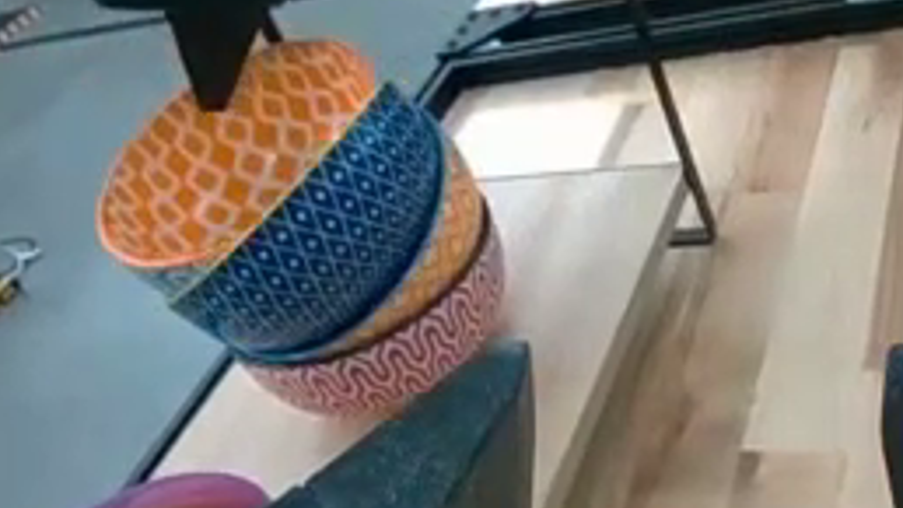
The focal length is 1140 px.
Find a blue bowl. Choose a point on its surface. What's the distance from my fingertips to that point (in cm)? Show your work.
Where the fingertips would meet: at (713, 391), depth ~ 11.0 cm
Blue bowl: at (313, 268), depth ~ 38.9 cm
Ahead = object depth - fingertip depth = 38.9 - 11.0 = 27.9 cm
Right of the fingertips ~ -11.1 cm
Down from the fingertips ~ 0.7 cm
Straight-line distance = sqrt(ahead**2 + right**2 + down**2) = sqrt(27.9**2 + (-11.1)**2 + 0.7**2) = 30.0 cm
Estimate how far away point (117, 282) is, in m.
2.430
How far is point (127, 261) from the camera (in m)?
0.391
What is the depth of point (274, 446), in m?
0.482
